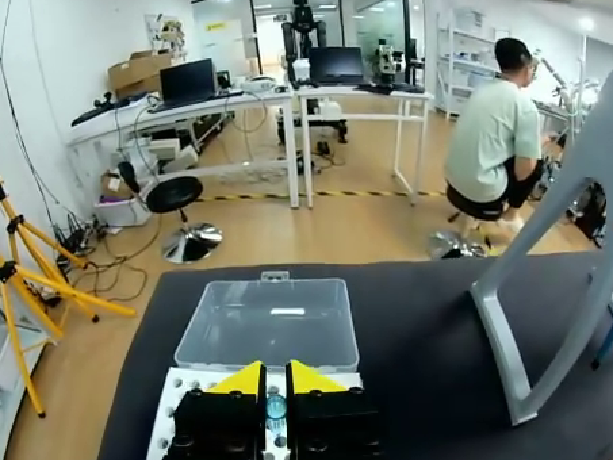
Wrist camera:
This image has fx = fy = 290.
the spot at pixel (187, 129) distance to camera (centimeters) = 258
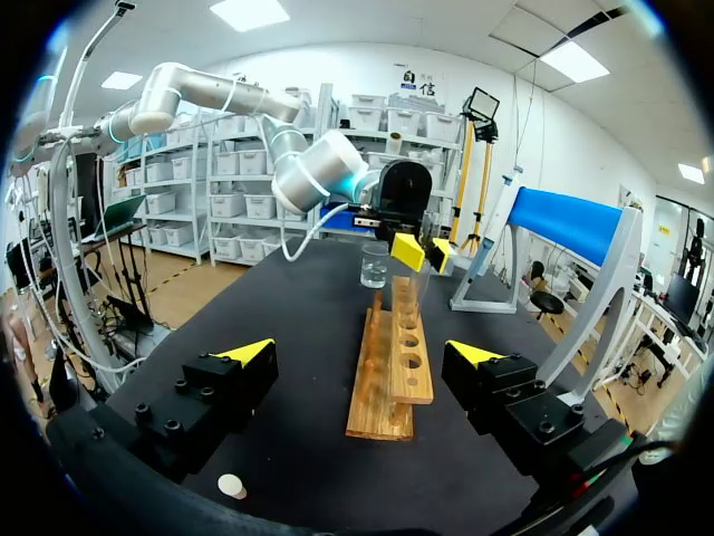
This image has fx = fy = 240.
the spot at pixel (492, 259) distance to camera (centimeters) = 243
